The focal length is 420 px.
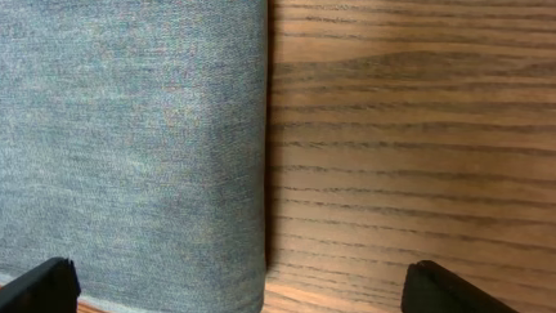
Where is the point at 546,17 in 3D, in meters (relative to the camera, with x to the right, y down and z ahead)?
(0.089, -0.047, 0.144)

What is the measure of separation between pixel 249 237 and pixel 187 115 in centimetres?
6.3

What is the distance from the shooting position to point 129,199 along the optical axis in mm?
187

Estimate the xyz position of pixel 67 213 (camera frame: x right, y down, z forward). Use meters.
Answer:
(-0.105, 0.028, 0.200)

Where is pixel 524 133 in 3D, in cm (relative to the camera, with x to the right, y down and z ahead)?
(8.9, -0.9, 16.0)

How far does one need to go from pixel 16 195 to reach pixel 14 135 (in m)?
0.033

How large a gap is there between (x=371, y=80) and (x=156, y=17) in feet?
0.288

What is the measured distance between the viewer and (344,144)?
0.177m

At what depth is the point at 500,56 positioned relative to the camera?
0.497ft

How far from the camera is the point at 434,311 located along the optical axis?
0.087 m

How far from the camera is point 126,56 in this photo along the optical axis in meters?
0.166

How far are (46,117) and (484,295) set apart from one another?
0.612 ft

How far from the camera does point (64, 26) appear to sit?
6.67 inches

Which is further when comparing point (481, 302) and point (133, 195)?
point (133, 195)

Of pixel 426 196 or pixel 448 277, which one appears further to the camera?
pixel 426 196

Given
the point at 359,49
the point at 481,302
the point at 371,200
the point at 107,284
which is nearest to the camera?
the point at 481,302

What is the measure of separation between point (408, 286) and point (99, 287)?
6.55 inches

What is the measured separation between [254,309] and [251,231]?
4.1 centimetres

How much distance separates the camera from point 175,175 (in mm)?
176

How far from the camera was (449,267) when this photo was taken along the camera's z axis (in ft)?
0.613

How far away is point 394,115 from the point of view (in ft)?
0.551

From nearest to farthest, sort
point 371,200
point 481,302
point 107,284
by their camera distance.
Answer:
point 481,302 < point 371,200 < point 107,284

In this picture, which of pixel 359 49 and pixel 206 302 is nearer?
pixel 359 49
